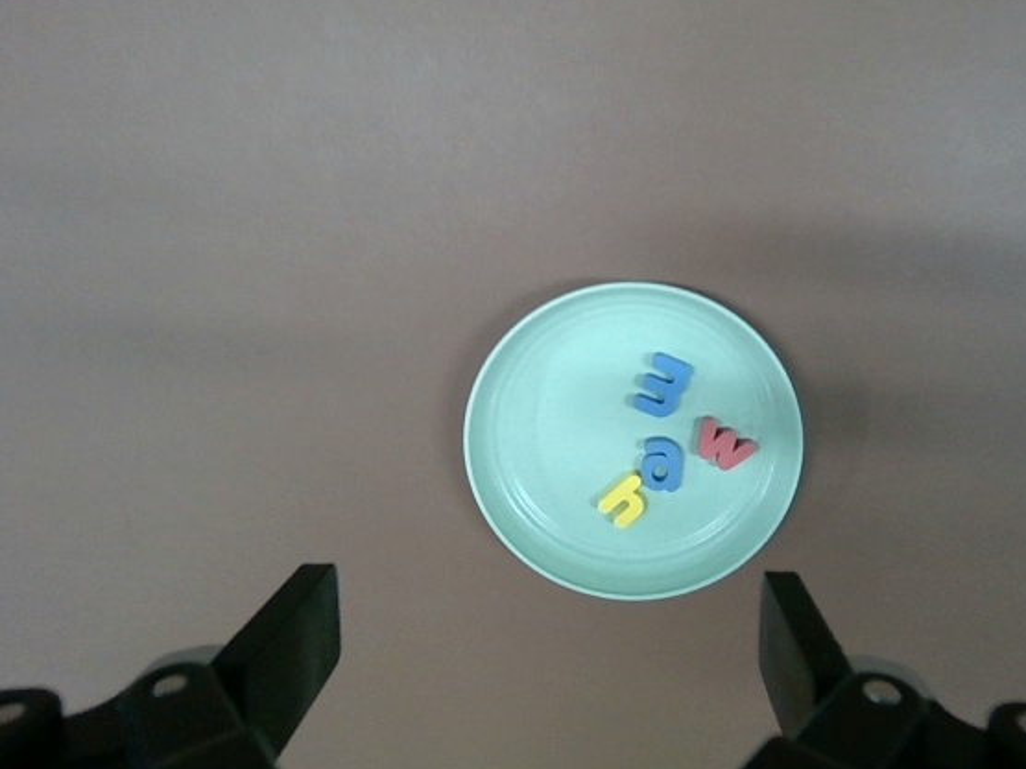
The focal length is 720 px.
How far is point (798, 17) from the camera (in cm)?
38.9
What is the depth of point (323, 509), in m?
0.468
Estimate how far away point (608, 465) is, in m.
0.448
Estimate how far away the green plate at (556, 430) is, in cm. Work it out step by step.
True size: about 19.8 cm
Edges: (465, 440), (801, 440)
Size in the image = 801 - 465 = 336 px
Distance = focal length * true size / size in the image = 720 * 19.8 / 336 = 42.4 cm
